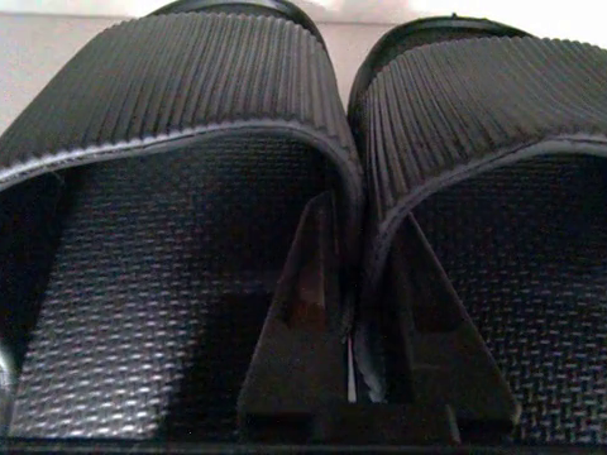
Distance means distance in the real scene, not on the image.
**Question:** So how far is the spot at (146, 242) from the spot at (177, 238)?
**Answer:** They're about 1.4 cm apart.

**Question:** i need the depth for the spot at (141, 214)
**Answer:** Its depth is about 17.4 cm.

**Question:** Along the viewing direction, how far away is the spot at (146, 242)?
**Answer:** It's 17.0 cm away.

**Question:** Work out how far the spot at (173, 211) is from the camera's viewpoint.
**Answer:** Looks like 17.3 cm.

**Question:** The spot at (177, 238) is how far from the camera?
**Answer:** 16.7 cm, roughly.

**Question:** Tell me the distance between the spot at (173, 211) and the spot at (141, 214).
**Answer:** I get 1.4 cm.

